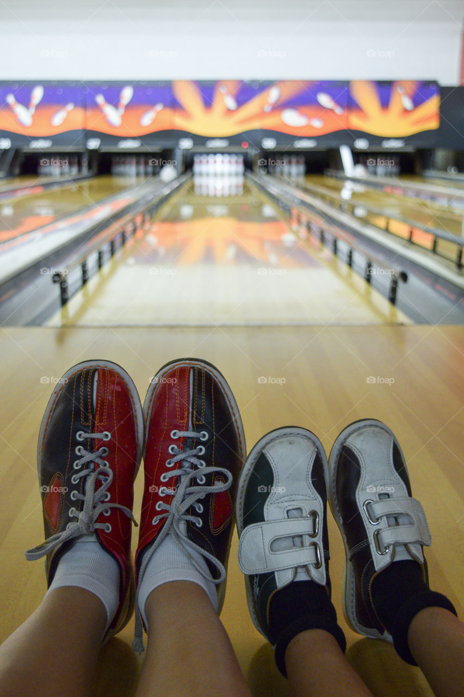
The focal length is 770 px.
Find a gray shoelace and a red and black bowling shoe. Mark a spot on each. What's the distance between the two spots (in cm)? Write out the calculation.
Gray shoelace: pixel (180, 514), depth ≈ 63.1 cm
Red and black bowling shoe: pixel (191, 467), depth ≈ 68.0 cm
Offset across the image ≈ 3.2 cm
Depth offset = 68.0 − 63.1 = 4.9 cm
Distance = √(offset across the image² + depth offset²) = √(3.2² + 4.9²) = 5.9 cm
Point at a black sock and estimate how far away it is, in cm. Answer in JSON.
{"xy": [402, 601], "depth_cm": 56.4}
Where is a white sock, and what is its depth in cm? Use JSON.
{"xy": [91, 573], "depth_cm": 58.1}
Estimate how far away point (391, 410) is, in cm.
89.1
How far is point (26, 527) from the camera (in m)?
0.69
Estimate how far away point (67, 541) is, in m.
0.60
